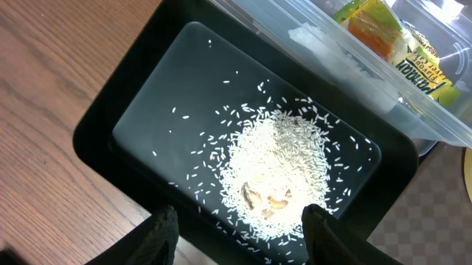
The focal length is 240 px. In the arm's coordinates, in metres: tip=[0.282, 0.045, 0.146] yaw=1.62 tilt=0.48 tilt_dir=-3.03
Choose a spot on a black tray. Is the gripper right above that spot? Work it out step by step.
Black tray: pixel (184, 85)
Where the gripper would land: (241, 169)
Gap right in the image ≈ -0.061 m
Gap up in the image ≈ 0.088 m
Image right, in the arm's axes = (cos(yaw), sin(yaw)) = (cos(1.62), sin(1.62)) = (-0.049, 0.999)
Image up, in the arm's axes = (-sin(yaw), cos(yaw)) = (-0.999, -0.049)
Move = gap right * image right + gap up * image up = -0.061 * (-0.049, 0.999) + 0.088 * (-0.999, -0.049) = (-0.085, -0.065) m
Goal = tip + move = (0.282, 0.045) + (-0.085, -0.065) = (0.197, -0.020) m
Length of the move = sqrt((-0.085)^2 + (-0.065)^2) = 0.107 m
Lined up (within 0.02 m)? 0.107 >= 0.02, so no
